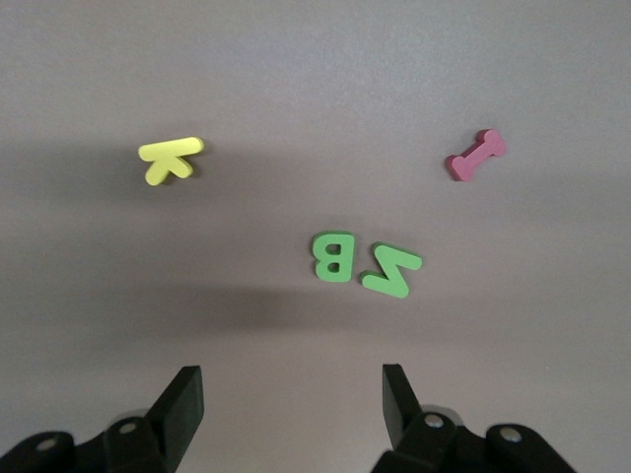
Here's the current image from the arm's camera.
Relative to the gripper's current aim, how far over and up or down is the green letter @ [333, 246] in millimetres?
21 mm to the right and 46 mm up, then it's aligned.
How far ahead of the fingertips, along the gripper's axis, is the green letter @ [333, 246] in millimetres?
Around 76 mm to go.
